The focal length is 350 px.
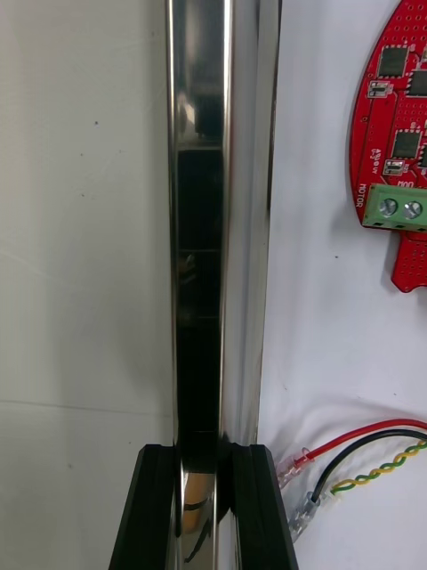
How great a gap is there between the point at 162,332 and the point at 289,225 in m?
0.05

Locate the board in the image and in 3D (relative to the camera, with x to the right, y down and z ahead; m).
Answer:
[399,134], at (0.047, -0.036, 0.084)

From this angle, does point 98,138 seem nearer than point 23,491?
Yes

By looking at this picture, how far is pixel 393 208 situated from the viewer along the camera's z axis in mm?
78

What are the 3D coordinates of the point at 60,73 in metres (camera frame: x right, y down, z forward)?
(-0.038, -0.055, 0.091)

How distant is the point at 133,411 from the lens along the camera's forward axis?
0.12m

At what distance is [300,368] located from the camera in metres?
0.11

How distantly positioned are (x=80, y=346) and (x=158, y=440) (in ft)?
0.14

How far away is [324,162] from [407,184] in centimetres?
2.1

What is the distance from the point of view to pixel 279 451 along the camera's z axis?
11.7 cm

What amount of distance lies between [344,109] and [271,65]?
2.1cm

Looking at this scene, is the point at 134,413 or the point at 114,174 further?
the point at 134,413

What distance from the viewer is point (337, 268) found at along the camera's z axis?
9.8cm

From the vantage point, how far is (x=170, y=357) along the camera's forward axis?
0.369 feet

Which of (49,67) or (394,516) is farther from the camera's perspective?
(394,516)

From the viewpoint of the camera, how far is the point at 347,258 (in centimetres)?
9.7

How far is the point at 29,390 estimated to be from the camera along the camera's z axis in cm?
12.2

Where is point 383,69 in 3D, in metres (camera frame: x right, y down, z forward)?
(0.042, -0.050, 0.082)
